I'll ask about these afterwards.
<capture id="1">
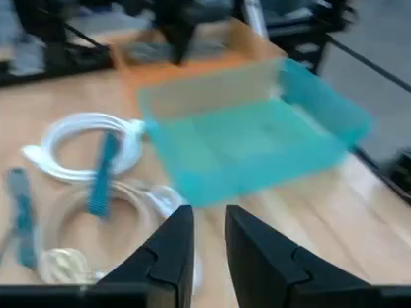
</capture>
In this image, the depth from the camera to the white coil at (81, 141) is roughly 44.2 centimetres.
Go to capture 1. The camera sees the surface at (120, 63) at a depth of 51.0 centimetres.
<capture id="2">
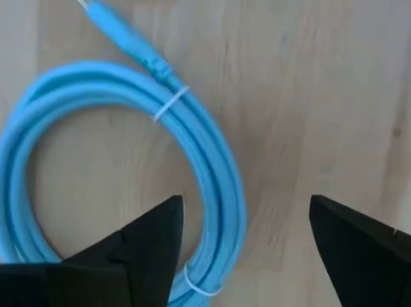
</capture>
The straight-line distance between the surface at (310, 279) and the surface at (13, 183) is 16.2 centimetres.
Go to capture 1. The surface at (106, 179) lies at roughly 34.6 centimetres from the camera.
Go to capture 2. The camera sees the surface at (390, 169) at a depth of 13.9 centimetres.
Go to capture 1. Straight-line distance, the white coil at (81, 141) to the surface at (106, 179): 12.7 centimetres.
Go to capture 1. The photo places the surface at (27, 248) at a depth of 30.5 centimetres.
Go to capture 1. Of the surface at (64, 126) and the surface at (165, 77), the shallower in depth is the surface at (64, 126).
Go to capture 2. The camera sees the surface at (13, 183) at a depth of 14.0 centimetres.
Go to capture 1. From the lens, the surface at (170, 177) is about 38.9 centimetres away.
